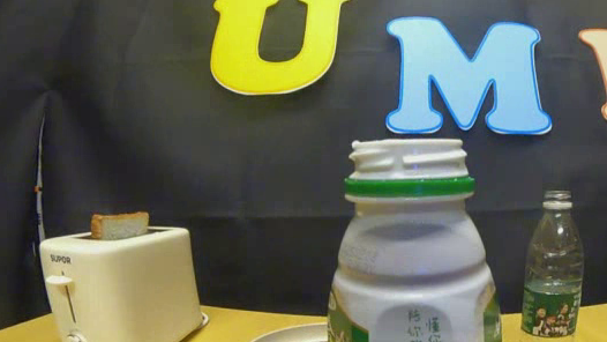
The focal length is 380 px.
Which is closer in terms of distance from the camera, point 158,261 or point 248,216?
point 158,261

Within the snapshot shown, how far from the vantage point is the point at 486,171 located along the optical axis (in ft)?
2.007

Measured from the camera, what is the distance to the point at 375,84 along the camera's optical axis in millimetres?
668

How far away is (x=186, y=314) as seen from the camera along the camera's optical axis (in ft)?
1.299

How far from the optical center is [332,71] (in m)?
0.684

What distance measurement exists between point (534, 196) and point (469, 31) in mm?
396

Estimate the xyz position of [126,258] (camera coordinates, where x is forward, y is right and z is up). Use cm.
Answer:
(33.7, -18.2, -8.8)

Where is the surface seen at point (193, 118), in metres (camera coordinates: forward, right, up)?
(0.715, -0.220, 0.117)

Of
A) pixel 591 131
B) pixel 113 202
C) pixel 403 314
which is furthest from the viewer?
pixel 113 202

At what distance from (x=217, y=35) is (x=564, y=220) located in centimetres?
72.5

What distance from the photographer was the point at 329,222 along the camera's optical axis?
0.649 meters

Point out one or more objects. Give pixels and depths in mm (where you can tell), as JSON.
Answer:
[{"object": "water bottle", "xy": [553, 281]}, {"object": "toaster", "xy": [119, 296], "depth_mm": 313}]

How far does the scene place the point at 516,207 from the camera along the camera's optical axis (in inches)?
23.33

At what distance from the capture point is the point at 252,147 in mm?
689

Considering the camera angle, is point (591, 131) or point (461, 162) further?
point (591, 131)

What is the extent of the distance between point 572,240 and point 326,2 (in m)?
0.670

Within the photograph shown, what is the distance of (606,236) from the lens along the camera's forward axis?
0.546m

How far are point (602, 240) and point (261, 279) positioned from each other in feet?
2.172
